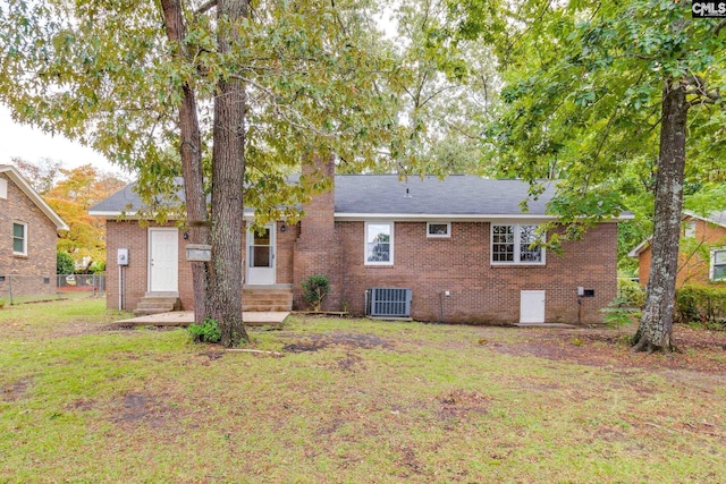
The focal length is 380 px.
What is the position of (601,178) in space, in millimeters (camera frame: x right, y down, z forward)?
(5923, -1576, 9469)

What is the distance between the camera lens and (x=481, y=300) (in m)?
11.8

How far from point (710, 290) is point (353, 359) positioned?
11884mm

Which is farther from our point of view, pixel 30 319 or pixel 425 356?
pixel 30 319

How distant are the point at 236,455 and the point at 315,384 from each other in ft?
5.62

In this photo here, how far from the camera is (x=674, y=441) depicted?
11.9ft

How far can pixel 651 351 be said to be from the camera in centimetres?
713

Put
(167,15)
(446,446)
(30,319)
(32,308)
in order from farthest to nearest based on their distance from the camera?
(32,308)
(30,319)
(167,15)
(446,446)

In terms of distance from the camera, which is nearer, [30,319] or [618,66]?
[618,66]

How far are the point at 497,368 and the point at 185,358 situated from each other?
187 inches

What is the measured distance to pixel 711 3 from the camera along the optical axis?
5.40m

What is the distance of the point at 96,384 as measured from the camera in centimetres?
464

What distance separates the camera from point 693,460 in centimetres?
327

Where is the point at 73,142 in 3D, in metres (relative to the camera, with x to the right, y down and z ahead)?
(-5.15, -1.77, 6.78)

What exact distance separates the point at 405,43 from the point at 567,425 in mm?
21703

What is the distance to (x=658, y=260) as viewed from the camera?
7.22 meters

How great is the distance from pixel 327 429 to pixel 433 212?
8.66 m

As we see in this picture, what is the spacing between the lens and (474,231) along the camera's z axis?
11.9 metres

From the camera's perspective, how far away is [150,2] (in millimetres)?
7102

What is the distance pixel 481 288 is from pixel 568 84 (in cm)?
662

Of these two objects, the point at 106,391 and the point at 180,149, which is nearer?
the point at 106,391

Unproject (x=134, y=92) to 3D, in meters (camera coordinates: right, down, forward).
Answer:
(-3.19, -2.09, 5.32)

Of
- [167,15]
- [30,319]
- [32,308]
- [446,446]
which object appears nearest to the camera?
[446,446]
